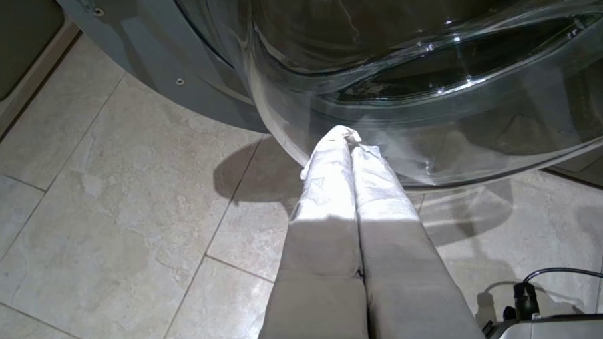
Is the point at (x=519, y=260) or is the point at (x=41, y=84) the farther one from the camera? The point at (x=41, y=84)
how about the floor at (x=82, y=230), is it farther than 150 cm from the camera No
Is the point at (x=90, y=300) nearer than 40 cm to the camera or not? No
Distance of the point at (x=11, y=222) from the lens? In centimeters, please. 80.8 cm
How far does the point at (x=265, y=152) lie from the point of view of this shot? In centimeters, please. 86.0 cm
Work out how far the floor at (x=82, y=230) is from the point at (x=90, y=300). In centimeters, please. 13.0 cm
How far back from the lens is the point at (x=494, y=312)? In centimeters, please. 73.1 cm
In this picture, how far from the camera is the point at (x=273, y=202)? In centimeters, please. 81.8 cm
